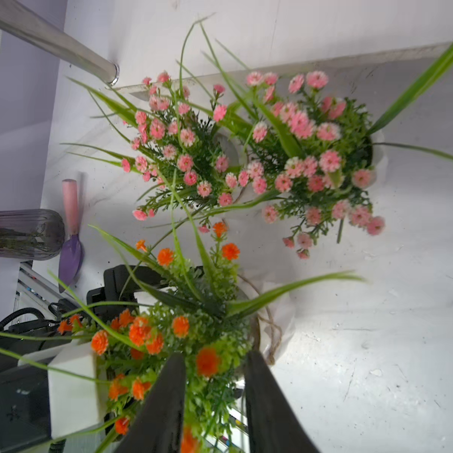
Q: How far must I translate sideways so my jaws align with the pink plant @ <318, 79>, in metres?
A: Right 0.055 metres
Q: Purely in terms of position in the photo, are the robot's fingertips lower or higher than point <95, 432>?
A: Higher
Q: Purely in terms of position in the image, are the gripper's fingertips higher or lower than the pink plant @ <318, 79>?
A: Lower
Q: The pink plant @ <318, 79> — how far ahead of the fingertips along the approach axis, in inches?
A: 3.5 inches
